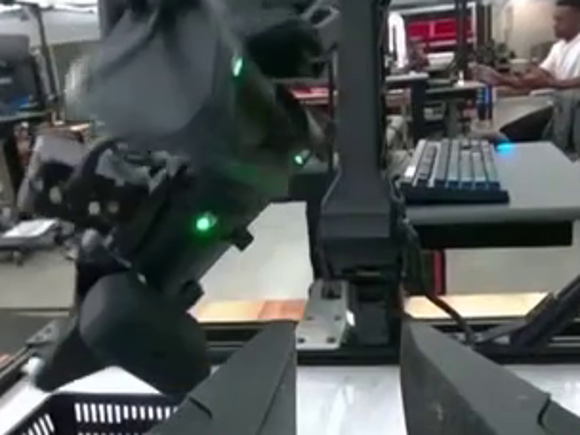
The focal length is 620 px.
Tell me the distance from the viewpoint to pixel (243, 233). About 34.4 centimetres.
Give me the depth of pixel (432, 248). About 87.8 centimetres.
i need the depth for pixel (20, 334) About 290.9 centimetres.
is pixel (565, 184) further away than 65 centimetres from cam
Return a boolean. True
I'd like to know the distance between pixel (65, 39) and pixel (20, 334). About 313.2 centimetres.
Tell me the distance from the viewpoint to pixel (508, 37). About 434.2 centimetres.
